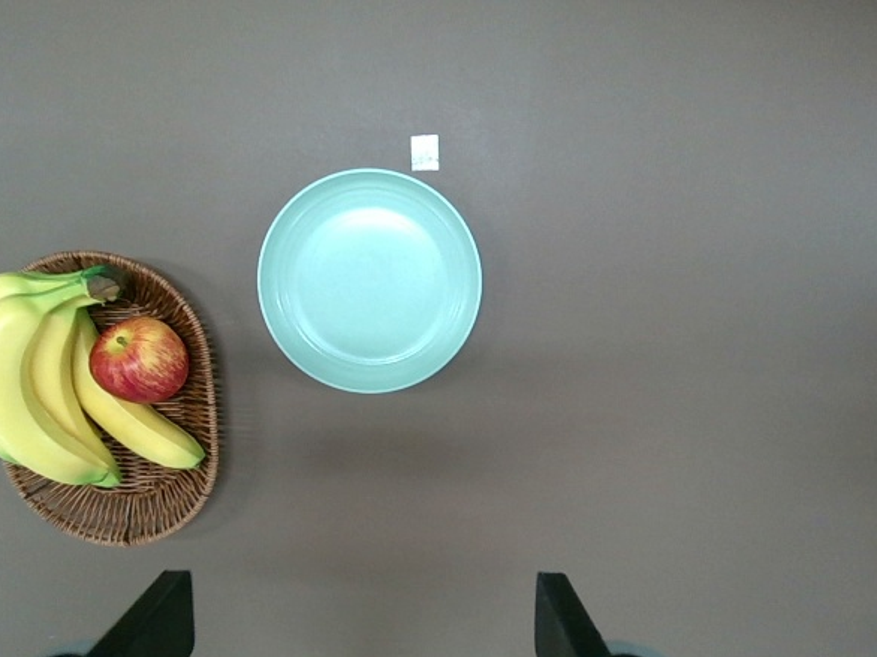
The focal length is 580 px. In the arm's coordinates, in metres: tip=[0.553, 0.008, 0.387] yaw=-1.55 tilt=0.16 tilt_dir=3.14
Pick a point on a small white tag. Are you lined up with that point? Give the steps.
Small white tag: pixel (422, 142)
Going straight down, the gripper lands at: (392, 331)
Gap right in the picture ~ 0.030 m
Gap up in the picture ~ 0.166 m
Picture right, in the arm's axes = (cos(yaw), sin(yaw)) = (cos(-1.55), sin(-1.55)) = (0.021, -1.000)
Picture up, in the arm's axes = (-sin(yaw), cos(yaw)) = (1.000, 0.021)
Move = gap right * picture right + gap up * picture up = 0.030 * (0.021, -1.000) + 0.166 * (1.000, 0.021) = (0.167, -0.027) m
New position = tip + move = (0.553, 0.008) + (0.167, -0.027) = (0.720, -0.019) m
Length of the move = sqrt(0.167**2 + (-0.027)**2) = 0.169 m
Lined up (within 0.02 m)? 0.169 >= 0.02, so no
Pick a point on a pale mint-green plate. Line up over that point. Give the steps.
Pale mint-green plate: pixel (370, 265)
Going straight down, the gripper lands at: (392, 331)
Gap right in the picture ~ -0.019 m
Gap up in the picture ~ 0.060 m
Picture right, in the arm's axes = (cos(yaw), sin(yaw)) = (cos(-1.55), sin(-1.55)) = (0.021, -1.000)
Picture up, in the arm's axes = (-sin(yaw), cos(yaw)) = (1.000, 0.021)
Move = gap right * picture right + gap up * picture up = -0.019 * (0.021, -1.000) + 0.060 * (1.000, 0.021) = (0.060, 0.020) m
New position = tip + move = (0.553, 0.008) + (0.060, 0.020) = (0.613, 0.028) m
Length of the move = sqrt(0.060**2 + 0.020**2) = 0.063 m
Lined up already (within 0.02 m)? 0.063 >= 0.02, so no
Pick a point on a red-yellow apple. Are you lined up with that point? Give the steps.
Red-yellow apple: pixel (139, 358)
Going straight down, the gripper lands at: (392, 331)
Gap right in the picture ~ -0.206 m
Gap up in the picture ~ -0.005 m
Picture right, in the arm's axes = (cos(yaw), sin(yaw)) = (cos(-1.55), sin(-1.55)) = (0.021, -1.000)
Picture up, in the arm's axes = (-sin(yaw), cos(yaw)) = (1.000, 0.021)
Move = gap right * picture right + gap up * picture up = -0.206 * (0.021, -1.000) + (-0.005) * (1.000, 0.021) = (-0.009, 0.206) m
New position = tip + move = (0.553, 0.008) + (-0.009, 0.206) = (0.544, 0.214) m
Length of the move = sqrt((-0.009)**2 + 0.206**2) = 0.206 m
Lined up (within 0.02 m)? 0.206 >= 0.02, so no
